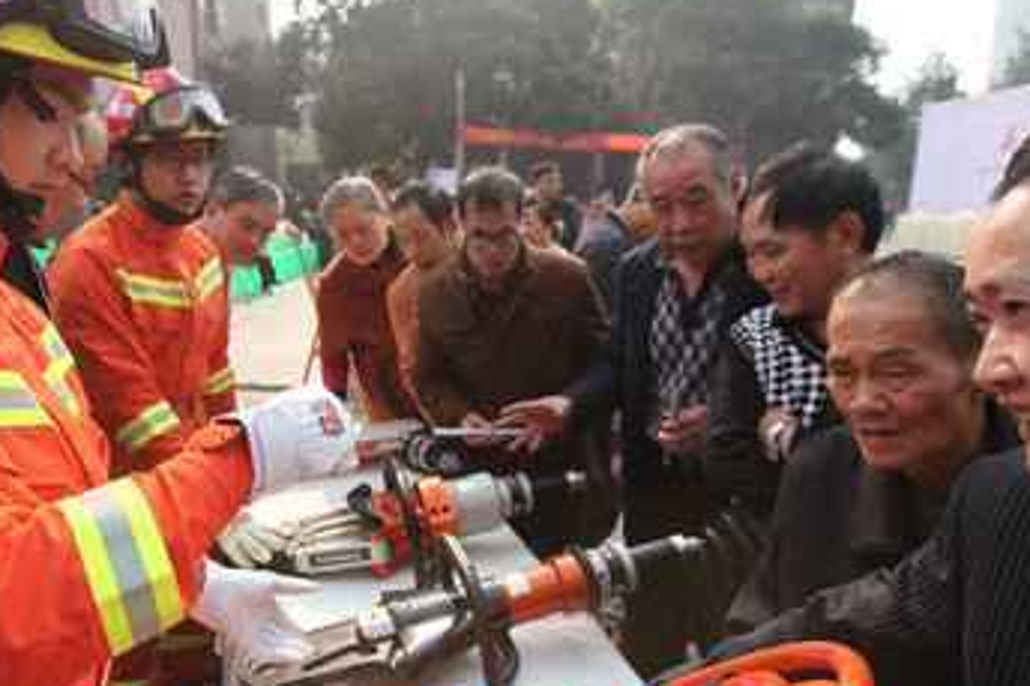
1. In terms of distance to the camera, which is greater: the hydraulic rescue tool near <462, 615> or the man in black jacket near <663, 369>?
The man in black jacket
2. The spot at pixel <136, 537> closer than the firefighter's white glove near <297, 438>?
Yep
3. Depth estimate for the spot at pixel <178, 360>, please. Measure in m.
Approximately 1.871m
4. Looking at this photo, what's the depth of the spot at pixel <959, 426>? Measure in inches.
Approximately 42.0in
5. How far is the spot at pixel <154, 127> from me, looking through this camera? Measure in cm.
Approximately 184.9cm
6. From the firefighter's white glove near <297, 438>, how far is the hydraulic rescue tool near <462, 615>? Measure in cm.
Approximately 40.3cm
